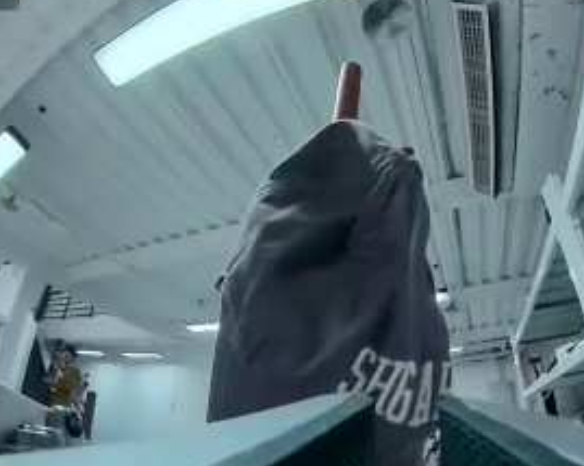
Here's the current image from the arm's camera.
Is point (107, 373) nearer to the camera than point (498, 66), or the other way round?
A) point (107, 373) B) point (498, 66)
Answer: B
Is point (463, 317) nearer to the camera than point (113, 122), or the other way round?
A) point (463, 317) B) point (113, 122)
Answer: B
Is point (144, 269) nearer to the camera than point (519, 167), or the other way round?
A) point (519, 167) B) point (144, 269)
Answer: A
